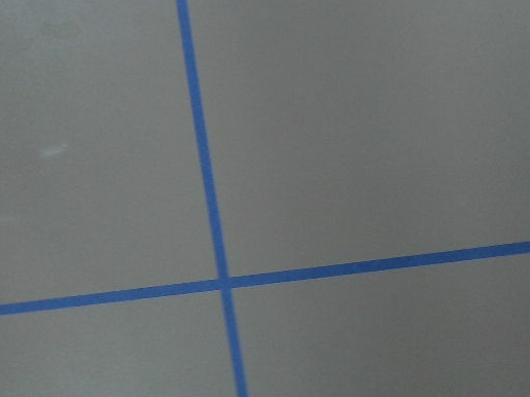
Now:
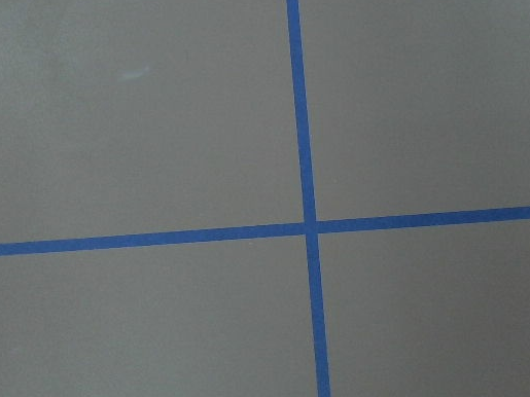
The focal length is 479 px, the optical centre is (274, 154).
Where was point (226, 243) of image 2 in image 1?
[150, 301]
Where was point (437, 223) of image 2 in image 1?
[339, 273]
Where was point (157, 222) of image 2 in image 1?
[87, 286]
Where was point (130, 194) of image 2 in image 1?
[60, 262]
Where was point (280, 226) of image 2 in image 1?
[197, 284]
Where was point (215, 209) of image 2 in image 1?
[137, 271]
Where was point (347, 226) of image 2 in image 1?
[257, 281]
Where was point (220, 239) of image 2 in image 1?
[144, 298]
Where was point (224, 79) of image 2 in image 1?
[136, 150]
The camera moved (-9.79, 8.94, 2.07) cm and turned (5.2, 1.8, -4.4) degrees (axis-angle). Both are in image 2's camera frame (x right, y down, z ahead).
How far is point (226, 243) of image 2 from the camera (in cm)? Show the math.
In image 1: (150, 301)
Lens distortion: small
Corrected for the turn = (150, 301) rotated by (-5.2, -1.8, 4.4) degrees = (116, 341)
Parallax in x = 116 − 226 = -110 px
Pixels from centre = 116 − 274 = -158 px
Depth = (focal length × move right − pixels from centre × move ahead) ÷ parallax = (479 × (-9.79) − (-158) × 2.07) ÷ (-110) = (-4689.41 − (-327.06)) ÷ (-110) = -4362.35 ÷ (-110) = 39.7 cm
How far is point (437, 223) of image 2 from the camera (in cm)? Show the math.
In image 1: (339, 273)
Lens distortion: small
Corrected for the turn = (339, 273) rotated by (-5.2, -1.8, 4.4) degrees = (314, 324)
Parallax in x = 314 − 437 = -123 px
Pixels from centre = 314 − 274 = 40 px
Depth = (focal length × move right − pixels from centre × move ahead) ÷ parallax = (479 × (-9.79) − 40 × 2.07) ÷ (-123) = (-4689.41 − 82.8) ÷ (-123) = -4772.21 ÷ (-123) = 38.8 cm
